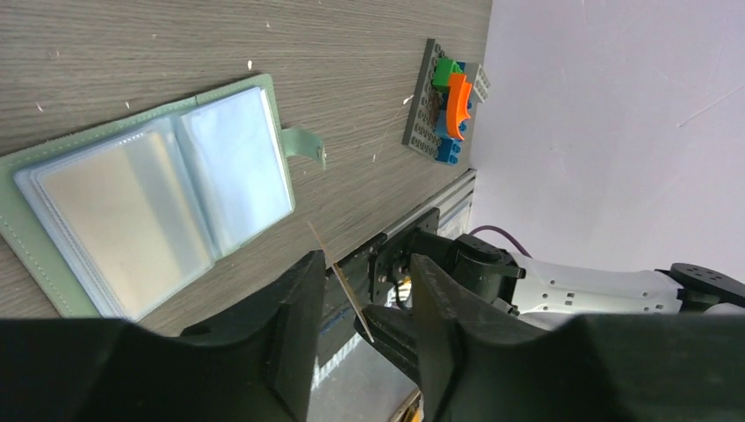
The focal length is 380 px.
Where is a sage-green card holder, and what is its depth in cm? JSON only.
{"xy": [138, 198], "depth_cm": 19.0}
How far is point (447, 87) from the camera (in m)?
0.455
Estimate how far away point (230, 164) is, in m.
0.227
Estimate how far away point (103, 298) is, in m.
0.188
